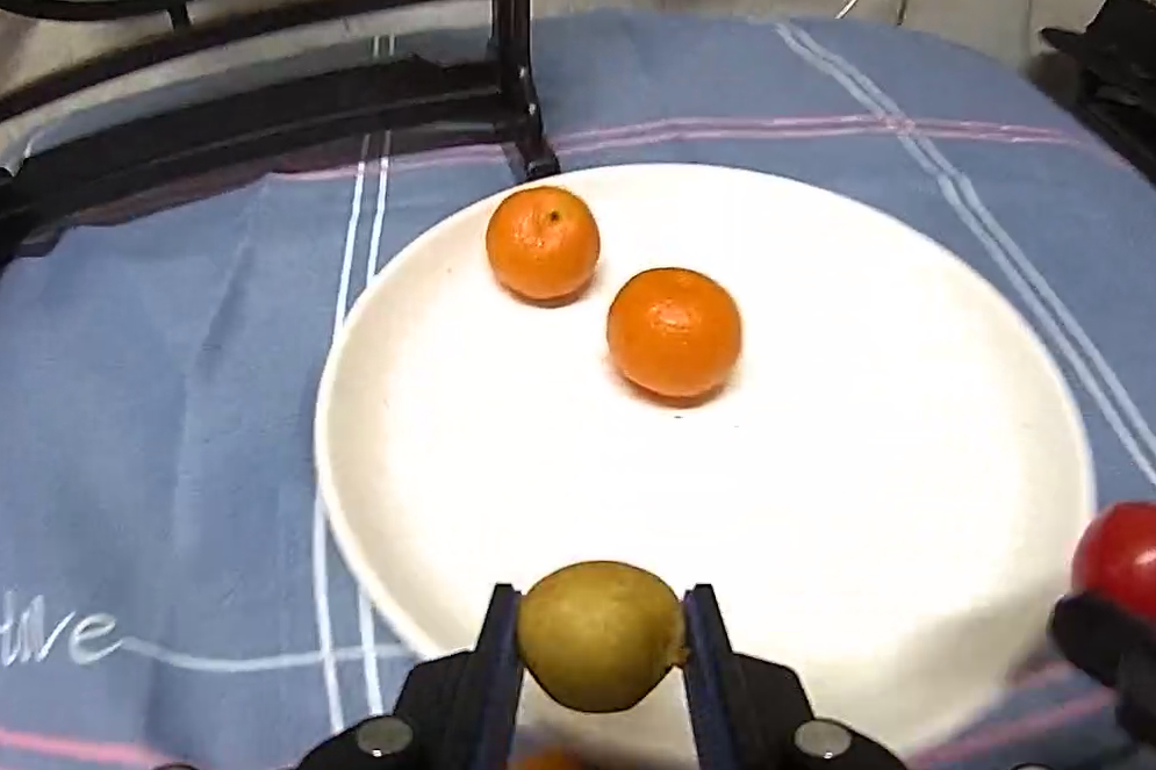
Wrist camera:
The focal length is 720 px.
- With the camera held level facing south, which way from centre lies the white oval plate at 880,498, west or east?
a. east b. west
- b
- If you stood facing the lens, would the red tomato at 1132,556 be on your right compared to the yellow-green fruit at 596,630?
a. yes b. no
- b
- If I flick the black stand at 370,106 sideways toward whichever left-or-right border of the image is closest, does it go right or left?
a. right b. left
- b
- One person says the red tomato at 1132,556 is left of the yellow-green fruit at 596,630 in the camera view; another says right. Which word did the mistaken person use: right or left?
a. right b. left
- b
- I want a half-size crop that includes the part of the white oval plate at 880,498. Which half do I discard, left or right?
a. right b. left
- b
